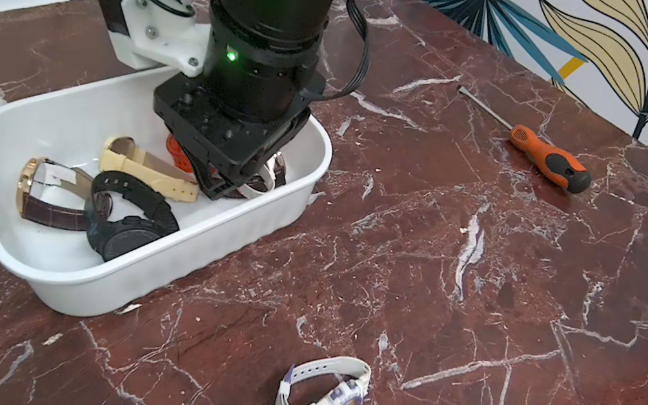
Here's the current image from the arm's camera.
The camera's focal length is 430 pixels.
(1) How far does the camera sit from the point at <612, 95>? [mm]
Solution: Around 658 mm.
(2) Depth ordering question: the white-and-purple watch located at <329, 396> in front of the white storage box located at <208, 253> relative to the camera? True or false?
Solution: true
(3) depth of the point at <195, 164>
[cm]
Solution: The depth is 30.7 cm.
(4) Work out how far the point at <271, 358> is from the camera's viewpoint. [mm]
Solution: Somewhere near 299 mm.
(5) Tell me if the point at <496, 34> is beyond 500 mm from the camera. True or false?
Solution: true
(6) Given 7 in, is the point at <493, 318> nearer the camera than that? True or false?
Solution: false
